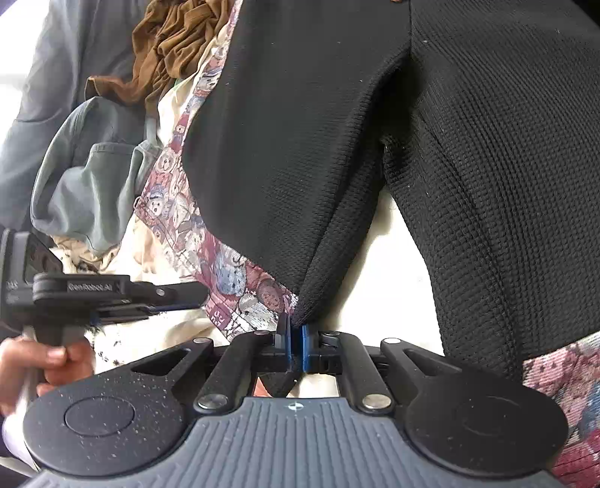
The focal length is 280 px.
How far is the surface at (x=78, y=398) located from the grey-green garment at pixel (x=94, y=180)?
48.3 cm.
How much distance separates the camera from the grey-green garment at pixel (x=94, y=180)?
38.1 cm.
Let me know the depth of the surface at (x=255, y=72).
22.7 cm.
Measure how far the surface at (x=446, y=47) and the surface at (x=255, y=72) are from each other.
18.6 cm.
